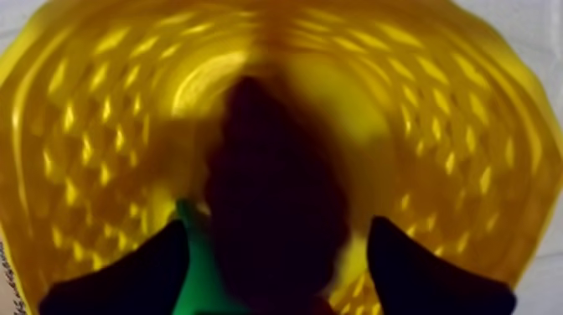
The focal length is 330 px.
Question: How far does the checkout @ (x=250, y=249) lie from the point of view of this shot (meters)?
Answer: The camera can't see the checkout from here.

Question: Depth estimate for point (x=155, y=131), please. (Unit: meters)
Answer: Along the camera's viewing axis, point (x=155, y=131) is 0.149 meters out.

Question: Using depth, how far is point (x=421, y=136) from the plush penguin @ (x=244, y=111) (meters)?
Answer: I can't spot any plush penguin.

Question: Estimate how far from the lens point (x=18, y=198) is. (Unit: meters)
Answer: The distance between the lens and point (x=18, y=198) is 0.072 meters.

